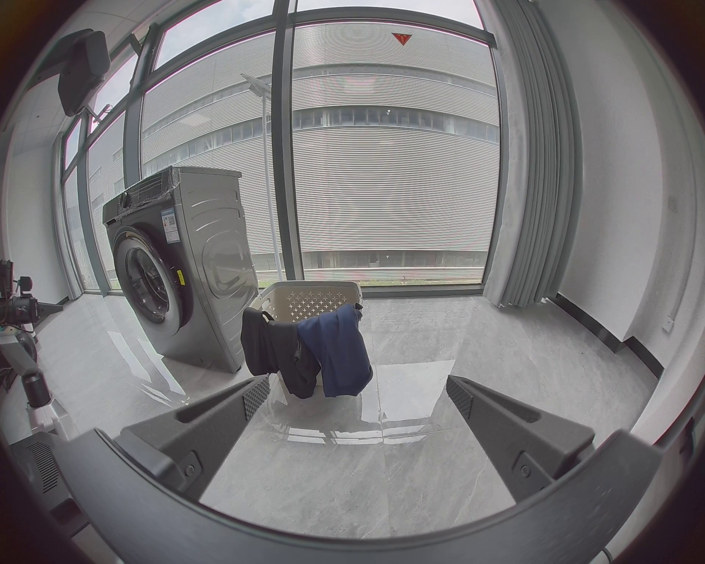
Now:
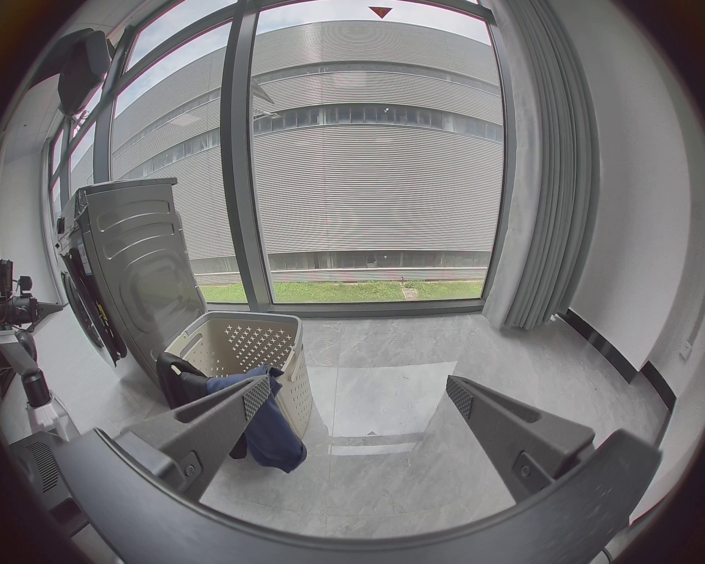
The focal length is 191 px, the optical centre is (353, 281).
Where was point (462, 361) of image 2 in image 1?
[468, 327]
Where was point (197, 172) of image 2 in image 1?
[241, 169]
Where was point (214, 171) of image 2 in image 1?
[259, 170]
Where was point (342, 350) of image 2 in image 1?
[372, 320]
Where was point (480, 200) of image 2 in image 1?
[477, 199]
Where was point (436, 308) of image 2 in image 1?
[444, 291]
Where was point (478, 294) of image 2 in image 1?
[479, 280]
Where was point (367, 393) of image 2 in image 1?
[397, 348]
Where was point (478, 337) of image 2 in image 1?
[480, 312]
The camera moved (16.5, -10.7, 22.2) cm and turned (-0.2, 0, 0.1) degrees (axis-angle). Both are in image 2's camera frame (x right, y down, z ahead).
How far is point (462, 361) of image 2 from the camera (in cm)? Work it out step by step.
Same point in image 1: (468, 327)
Lens distortion: too large to triangulate
Depth ≈ 78.2 cm
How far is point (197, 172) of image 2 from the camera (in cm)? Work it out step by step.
Same point in image 1: (241, 169)
Lens distortion: too large to triangulate
Depth ≈ 81.9 cm
